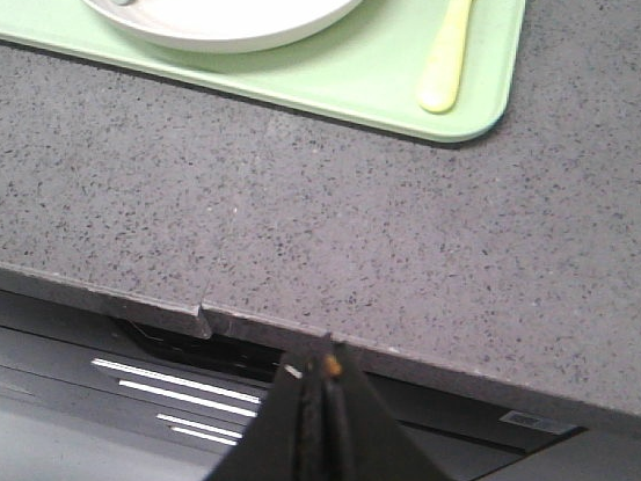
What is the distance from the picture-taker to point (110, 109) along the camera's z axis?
339 millimetres

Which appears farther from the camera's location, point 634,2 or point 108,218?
point 634,2

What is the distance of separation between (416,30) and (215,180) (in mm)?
166

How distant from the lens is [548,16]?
0.378 metres

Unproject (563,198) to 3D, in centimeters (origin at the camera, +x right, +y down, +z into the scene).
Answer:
(13.0, -2.2, 31.1)

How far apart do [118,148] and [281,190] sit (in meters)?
0.098

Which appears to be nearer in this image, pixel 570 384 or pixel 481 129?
pixel 570 384

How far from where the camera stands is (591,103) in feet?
1.125

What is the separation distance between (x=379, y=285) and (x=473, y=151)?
0.101m

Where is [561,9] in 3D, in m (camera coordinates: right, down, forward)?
(0.158, -0.151, 0.381)

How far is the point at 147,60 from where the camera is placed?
0.354m

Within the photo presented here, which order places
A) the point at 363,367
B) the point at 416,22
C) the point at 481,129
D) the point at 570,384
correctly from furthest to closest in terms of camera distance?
the point at 416,22 > the point at 481,129 > the point at 363,367 > the point at 570,384

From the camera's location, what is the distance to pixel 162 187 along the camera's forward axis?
0.314 meters

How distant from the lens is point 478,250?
296mm

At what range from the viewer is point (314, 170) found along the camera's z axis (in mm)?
319

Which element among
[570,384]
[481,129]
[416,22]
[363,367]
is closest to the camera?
[570,384]

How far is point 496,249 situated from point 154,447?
1001 mm

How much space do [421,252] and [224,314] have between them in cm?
10.5

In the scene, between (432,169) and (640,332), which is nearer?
(640,332)

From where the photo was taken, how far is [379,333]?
275 mm

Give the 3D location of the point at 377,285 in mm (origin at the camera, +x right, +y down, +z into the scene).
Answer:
(28, 23, 286)

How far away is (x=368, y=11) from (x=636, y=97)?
0.567ft

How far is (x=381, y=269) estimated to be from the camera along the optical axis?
29.1cm
